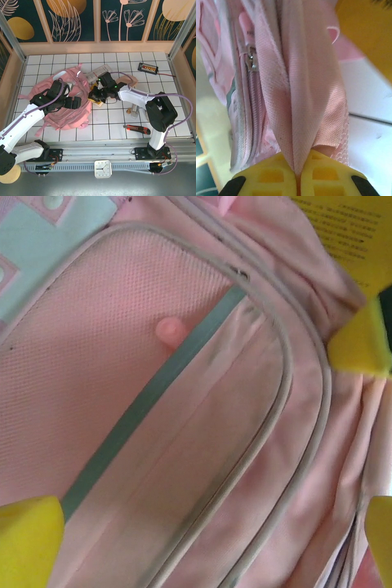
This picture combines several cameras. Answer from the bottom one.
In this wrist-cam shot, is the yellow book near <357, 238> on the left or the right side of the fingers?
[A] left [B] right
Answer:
[B] right
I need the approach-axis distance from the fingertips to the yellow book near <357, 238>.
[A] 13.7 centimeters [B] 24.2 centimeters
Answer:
[B] 24.2 centimeters
